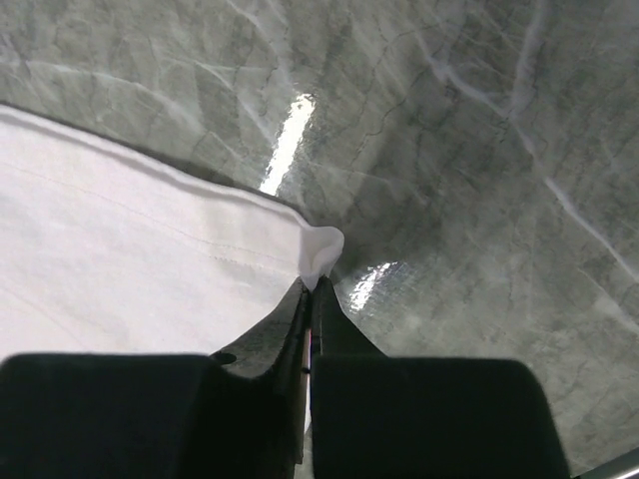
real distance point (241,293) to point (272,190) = 54 mm
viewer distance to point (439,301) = 147 mm
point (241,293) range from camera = 168 mm
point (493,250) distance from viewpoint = 131 mm
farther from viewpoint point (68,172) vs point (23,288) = Point (23,288)
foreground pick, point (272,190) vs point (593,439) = Point (272,190)
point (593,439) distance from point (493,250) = 109 mm
